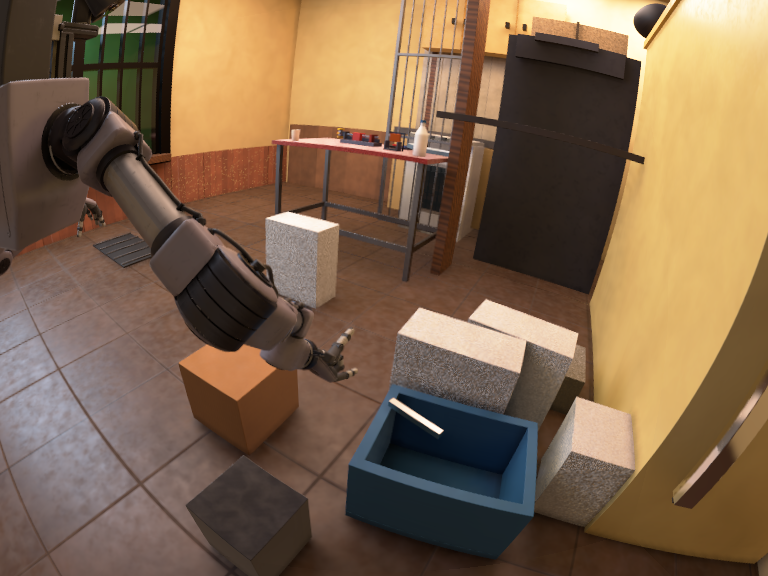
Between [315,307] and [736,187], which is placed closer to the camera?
[736,187]

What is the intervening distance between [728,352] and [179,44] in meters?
4.462

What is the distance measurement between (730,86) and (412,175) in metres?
2.742

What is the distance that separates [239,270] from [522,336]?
942 millimetres

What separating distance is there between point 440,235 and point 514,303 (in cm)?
65.0

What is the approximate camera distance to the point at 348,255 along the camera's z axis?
259.6 centimetres

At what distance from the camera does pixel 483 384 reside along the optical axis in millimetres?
958

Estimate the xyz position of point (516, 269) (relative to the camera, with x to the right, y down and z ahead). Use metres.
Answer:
(1.027, -0.143, 2.676)

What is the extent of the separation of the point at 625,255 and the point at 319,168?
12.959 ft

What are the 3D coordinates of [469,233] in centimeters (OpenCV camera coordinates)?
(84.4, -53.8, 347.8)

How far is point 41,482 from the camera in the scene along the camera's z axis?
657 mm

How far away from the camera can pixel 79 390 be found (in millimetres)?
1049

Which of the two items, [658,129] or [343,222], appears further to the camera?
[343,222]

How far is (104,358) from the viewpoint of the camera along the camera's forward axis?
1248mm

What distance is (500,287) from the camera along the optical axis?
7.805 ft

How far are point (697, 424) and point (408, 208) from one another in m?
2.952

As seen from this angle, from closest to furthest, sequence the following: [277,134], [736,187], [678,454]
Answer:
[736,187] < [678,454] < [277,134]

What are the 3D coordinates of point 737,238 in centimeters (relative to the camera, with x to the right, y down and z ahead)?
(76.4, -10.7, 51.0)

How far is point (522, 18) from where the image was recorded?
8.696 feet

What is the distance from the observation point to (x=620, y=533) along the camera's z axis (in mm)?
747

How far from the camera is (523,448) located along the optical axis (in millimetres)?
865

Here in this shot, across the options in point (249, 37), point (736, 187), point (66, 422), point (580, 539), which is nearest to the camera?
point (736, 187)

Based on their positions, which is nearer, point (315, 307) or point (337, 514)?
point (337, 514)
